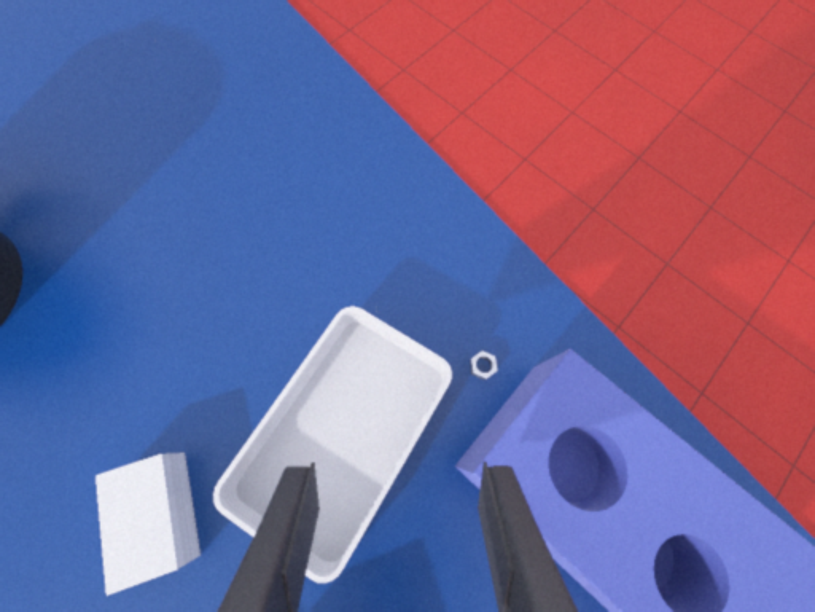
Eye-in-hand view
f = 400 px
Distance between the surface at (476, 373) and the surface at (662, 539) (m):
0.075 m
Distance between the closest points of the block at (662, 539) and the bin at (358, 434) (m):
0.018 m
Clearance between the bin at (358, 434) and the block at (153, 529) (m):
0.015 m
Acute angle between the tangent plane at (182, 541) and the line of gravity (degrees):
0 degrees
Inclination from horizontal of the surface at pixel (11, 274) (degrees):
87 degrees
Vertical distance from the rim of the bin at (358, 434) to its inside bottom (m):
0.016 m
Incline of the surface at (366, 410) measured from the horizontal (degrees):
0 degrees
